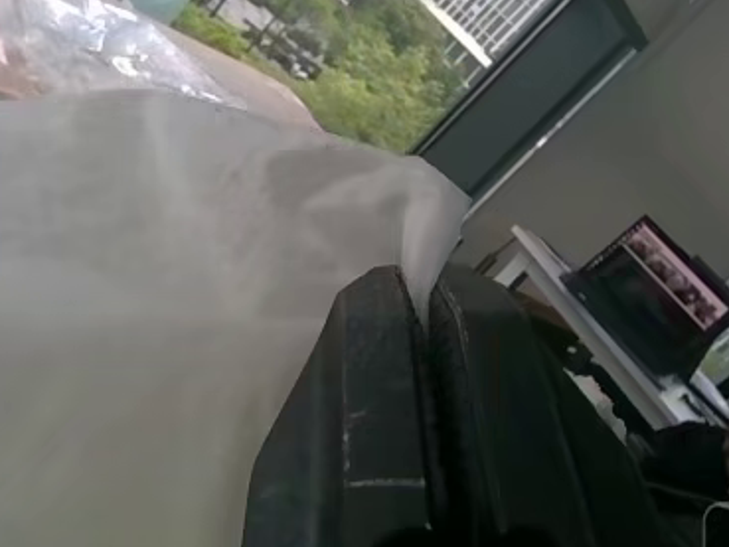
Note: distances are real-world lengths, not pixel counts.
[INFO] point x=115, y=186 distance from point x=522, y=476: 3 inches
[INFO] point x=216, y=198 / point x=370, y=393 distance: 2 inches
[INFO] range to point x=216, y=198: 4 inches
